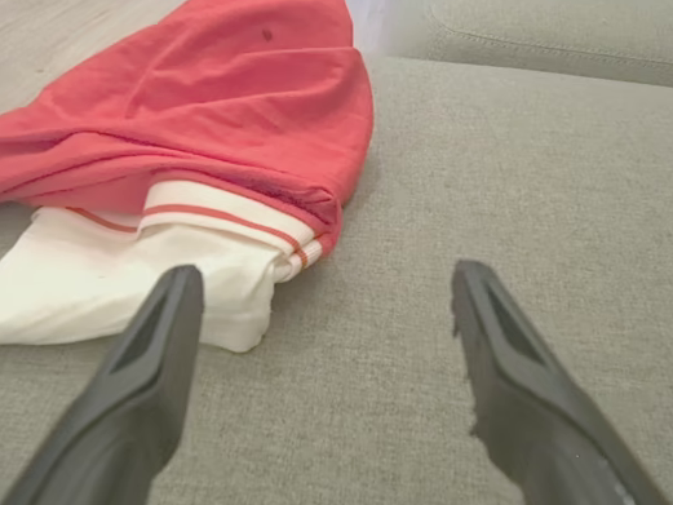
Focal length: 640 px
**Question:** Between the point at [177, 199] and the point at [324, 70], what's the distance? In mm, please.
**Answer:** 114mm

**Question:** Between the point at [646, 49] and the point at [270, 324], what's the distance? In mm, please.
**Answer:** 620mm

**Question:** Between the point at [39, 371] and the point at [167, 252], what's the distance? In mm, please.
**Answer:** 63mm

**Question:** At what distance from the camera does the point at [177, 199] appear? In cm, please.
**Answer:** 25.4cm

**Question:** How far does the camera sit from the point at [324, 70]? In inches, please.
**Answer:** 12.6in

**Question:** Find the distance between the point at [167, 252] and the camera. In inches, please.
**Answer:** 9.8in

